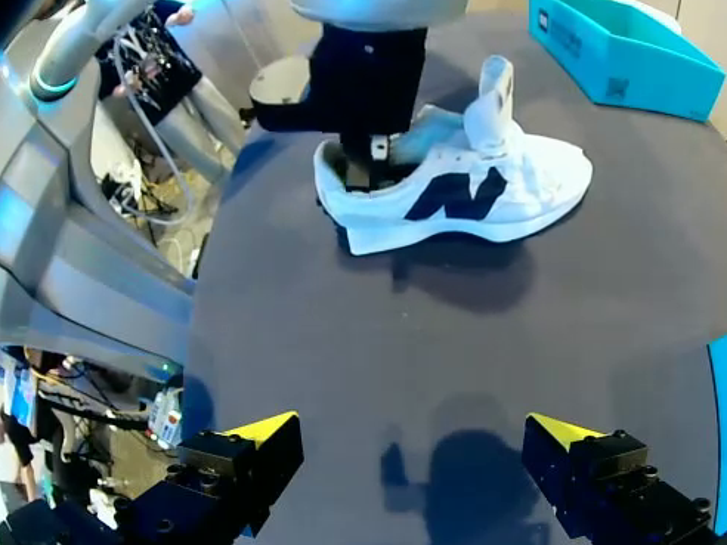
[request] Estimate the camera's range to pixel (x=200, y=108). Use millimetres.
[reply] 1311
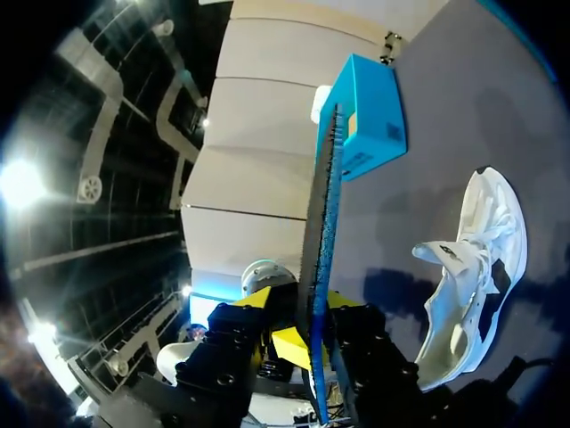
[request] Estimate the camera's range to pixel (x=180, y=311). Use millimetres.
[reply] 5414
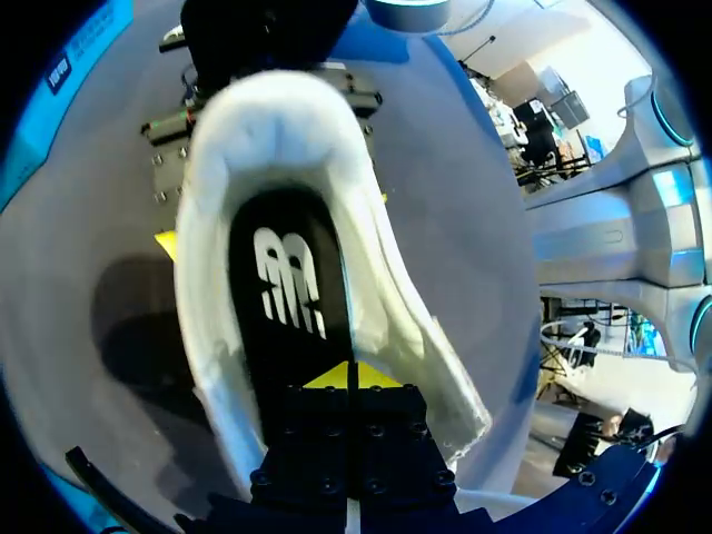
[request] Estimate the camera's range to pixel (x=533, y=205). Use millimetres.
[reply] 533
